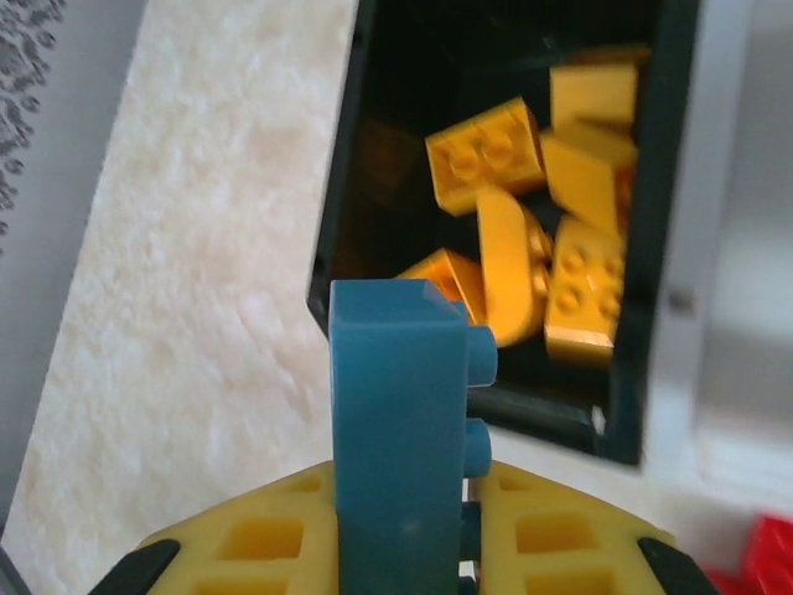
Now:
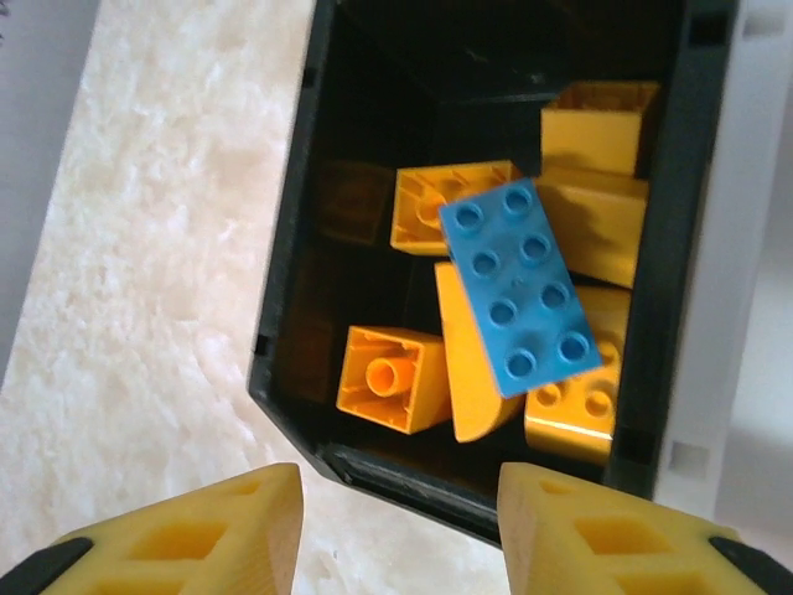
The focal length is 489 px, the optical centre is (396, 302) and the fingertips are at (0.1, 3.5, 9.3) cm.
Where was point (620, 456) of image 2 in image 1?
[629, 310]
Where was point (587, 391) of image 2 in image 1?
[599, 298]
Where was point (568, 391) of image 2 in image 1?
[582, 301]
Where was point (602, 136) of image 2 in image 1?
[603, 90]
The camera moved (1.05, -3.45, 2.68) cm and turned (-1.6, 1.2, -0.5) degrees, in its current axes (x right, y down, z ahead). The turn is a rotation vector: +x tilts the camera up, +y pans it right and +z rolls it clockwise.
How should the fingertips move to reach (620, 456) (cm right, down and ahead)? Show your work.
In image 1: (629, 310)
Lens distortion: small
Corrected for the turn = (629, 310) rotated by (1.6, -1.2, 0.5) degrees = (617, 298)
Shift in y = 298 − 456 = -158 px
Pixels from centre = 298 − 302 = -4 px
Depth = (focal length × move down − pixels from centre × move ahead) / shift = (489 × (-3.45) − (-4) × 2.68) / (-158) = (-1687.05 − (-10.72)) / (-158) = -1676.33 / (-158) = 10.6 cm
Right of the camera = (x − centre x) × depth / focal length = (620 − 396) × 10.6 / 489 = 4.9 cm
Down from the camera = (y − centre y) × depth / focal length = (456 − 302) × 10.6 / 489 = 3.3 cm
From the fingertips = (right, down, depth) − fingertips = (4.9, 3.3, 10.6) − (0.1, 3.5, 9.3) = (4.8, -0.2, 1.3) cm
Is that point where the fingertips would close? maybe
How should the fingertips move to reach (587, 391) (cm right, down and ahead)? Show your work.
In image 1: (599, 298)
Lens distortion: small
Corrected for the turn = (599, 298) rotated by (1.6, -1.2, 0.5) degrees = (587, 286)
Shift in y = 286 − 391 = -105 px
Pixels from centre = 286 − 302 = -16 px
Depth = (focal length × move down − pixels from centre × move ahead) / shift = (489 × (-3.45) − (-16) × 2.68) / (-105) = (-1687.05 − (-42.88)) / (-105) = -1644.17 / (-105) = 15.7 cm
Right of the camera = (x − centre x) × depth / focal length = (587 − 396) × 15.7 / 489 = 6.1 cm
Down from the camera = (y − centre y) × depth / focal length = (391 − 302) × 15.7 / 489 = 2.9 cm
From the fingertips = (right, down, depth) − fingertips = (6.1, 2.9, 15.7) − (0.1, 3.5, 9.3) = (6.0, -0.6, 6.4) cm
Is that point where the fingertips would close? no
